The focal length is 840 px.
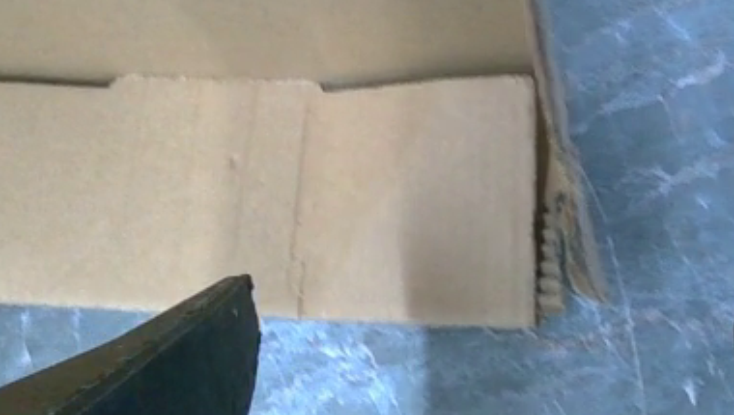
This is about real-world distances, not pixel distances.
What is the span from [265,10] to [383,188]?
0.051 meters

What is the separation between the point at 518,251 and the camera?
0.637 ft

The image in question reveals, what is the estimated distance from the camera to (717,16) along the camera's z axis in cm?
19.8

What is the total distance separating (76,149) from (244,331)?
11.1 cm

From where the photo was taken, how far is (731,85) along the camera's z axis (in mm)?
193

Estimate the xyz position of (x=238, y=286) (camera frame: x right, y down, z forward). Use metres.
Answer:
(-0.021, 0.013, 0.145)

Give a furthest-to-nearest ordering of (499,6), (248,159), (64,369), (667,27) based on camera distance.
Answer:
(248,159), (667,27), (499,6), (64,369)

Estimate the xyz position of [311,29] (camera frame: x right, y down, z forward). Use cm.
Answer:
(-1.2, -4.0, 19.4)

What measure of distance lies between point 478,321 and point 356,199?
0.043 meters

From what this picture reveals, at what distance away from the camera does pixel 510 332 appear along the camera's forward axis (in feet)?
0.644

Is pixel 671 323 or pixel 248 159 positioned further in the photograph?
pixel 248 159

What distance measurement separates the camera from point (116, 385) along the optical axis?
10.1cm

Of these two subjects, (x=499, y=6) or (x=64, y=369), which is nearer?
(x=64, y=369)

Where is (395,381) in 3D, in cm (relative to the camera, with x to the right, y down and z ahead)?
(0.7, 4.2, 20.3)

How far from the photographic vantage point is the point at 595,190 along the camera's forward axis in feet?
0.649

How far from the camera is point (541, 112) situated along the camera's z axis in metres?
0.200

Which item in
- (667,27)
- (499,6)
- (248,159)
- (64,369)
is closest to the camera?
(64,369)

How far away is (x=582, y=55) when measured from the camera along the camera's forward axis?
206 millimetres

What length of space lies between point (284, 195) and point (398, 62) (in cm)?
4.5

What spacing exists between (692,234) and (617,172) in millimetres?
23

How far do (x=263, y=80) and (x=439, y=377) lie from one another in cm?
8.8

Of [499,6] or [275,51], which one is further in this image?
[275,51]

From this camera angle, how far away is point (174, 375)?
0.116 metres
